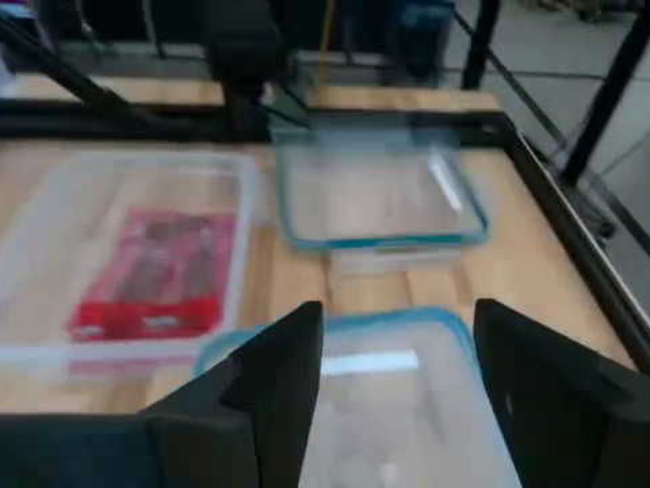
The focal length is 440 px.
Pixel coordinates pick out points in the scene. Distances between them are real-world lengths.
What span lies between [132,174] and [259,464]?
54.0cm

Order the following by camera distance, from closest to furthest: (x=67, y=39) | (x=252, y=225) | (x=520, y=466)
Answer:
1. (x=520, y=466)
2. (x=252, y=225)
3. (x=67, y=39)

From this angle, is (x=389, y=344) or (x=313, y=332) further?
(x=389, y=344)

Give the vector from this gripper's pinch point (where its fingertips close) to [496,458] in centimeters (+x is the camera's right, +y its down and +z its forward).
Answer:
(10.3, 13.5, 19.4)

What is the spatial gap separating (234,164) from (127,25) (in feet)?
7.38

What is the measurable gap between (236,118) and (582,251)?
0.45 metres

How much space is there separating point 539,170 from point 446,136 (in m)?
0.14

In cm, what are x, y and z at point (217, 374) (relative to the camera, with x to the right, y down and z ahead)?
(-1.6, 2.0, 6.9)

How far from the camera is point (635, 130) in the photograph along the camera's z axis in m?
2.18

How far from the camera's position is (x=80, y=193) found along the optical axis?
0.51 meters

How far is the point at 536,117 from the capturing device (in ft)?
7.32

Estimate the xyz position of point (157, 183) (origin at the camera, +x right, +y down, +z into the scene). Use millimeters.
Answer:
(-195, -71, 530)

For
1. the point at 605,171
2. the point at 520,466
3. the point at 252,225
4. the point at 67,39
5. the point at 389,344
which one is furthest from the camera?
the point at 67,39

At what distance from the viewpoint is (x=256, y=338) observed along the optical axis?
83 millimetres

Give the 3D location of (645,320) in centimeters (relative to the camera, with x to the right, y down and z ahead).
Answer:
(29.4, 7.0, 37.7)

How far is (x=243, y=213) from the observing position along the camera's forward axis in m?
0.49

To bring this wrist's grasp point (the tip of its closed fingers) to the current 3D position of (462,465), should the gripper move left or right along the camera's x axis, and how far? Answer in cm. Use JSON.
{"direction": "right", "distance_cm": 7.8}

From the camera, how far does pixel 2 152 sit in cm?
56.1

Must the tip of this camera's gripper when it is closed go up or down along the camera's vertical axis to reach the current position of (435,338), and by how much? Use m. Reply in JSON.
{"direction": "down", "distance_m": 0.046}

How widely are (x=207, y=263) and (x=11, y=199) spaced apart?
9.51 inches

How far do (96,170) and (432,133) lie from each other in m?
0.44

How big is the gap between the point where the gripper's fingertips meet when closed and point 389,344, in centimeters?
19.4

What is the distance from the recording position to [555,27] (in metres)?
3.36

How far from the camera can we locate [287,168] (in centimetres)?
55.9

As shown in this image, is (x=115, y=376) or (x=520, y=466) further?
(x=115, y=376)

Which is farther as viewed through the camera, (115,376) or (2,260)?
(2,260)

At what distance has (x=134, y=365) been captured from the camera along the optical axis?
13.97 inches
